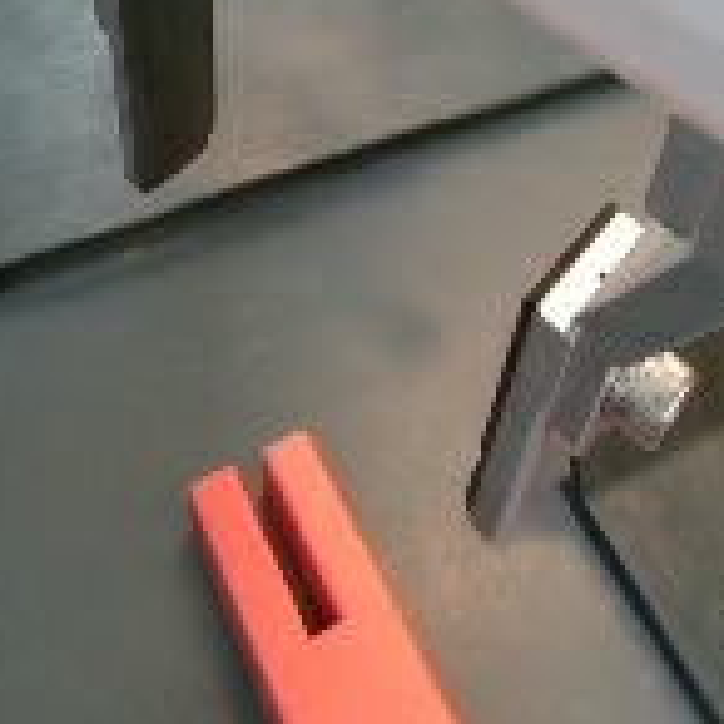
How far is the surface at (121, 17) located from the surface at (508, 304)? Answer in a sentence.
The vector from the surface at (121, 17) to the surface at (508, 304) has a length of 19.1 cm.

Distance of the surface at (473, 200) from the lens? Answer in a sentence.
The range from the camera to the surface at (473, 200) is 33.7 cm.

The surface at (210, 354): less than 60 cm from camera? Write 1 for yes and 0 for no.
1

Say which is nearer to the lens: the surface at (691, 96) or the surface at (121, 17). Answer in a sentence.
Weighing the surface at (691, 96) against the surface at (121, 17) for camera distance, the nearer is the surface at (691, 96).

